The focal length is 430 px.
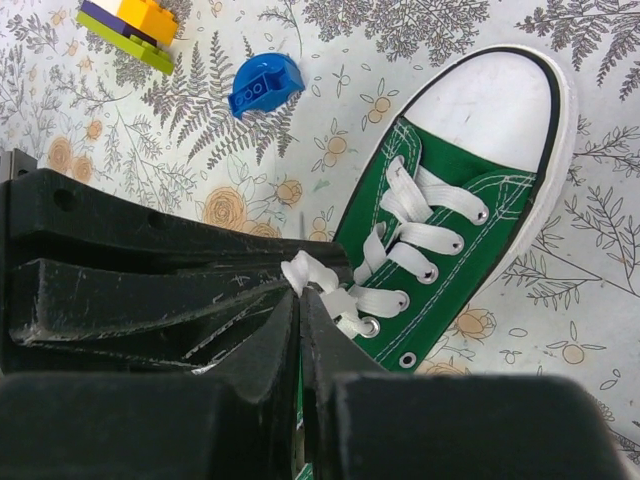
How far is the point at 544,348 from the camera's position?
8.66 inches

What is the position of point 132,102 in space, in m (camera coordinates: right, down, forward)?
(-0.162, -0.119, 0.367)

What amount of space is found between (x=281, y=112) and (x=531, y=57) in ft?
0.520

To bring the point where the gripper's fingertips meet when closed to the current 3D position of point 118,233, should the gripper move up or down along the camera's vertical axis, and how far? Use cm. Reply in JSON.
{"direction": "up", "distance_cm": 2.2}

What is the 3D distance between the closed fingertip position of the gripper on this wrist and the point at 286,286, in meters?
0.019

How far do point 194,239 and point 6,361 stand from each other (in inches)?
2.66

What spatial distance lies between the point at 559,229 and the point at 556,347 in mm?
59

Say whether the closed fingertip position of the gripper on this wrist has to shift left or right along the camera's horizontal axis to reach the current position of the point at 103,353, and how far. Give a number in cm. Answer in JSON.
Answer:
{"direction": "left", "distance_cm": 6.2}

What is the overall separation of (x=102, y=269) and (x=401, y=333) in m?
0.126

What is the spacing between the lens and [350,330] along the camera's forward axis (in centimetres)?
19.2

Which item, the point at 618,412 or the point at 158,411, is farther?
the point at 618,412

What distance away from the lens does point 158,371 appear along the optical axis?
168 mm

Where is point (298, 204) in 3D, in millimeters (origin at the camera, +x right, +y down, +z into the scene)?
(-15, -23, 287)

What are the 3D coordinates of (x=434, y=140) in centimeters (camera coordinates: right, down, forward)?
(5.4, -4.7, 20.7)

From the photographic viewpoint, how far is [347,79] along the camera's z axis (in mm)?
277

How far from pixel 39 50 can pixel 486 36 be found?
1.441 feet

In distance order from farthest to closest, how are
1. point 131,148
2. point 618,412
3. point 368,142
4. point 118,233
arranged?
point 131,148 > point 368,142 > point 618,412 > point 118,233

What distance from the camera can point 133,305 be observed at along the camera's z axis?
13.1 centimetres

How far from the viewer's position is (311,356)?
0.287 feet

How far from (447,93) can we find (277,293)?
125 millimetres

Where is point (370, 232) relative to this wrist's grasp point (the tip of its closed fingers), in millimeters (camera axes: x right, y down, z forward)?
(32, -24, 75)

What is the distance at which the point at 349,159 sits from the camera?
27.3cm

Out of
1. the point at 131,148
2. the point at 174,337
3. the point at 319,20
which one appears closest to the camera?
the point at 174,337

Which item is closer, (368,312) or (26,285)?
(26,285)

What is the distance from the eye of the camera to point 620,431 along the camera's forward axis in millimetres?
204

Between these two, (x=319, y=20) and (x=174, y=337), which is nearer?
(x=174, y=337)

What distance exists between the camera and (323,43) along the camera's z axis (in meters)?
0.285
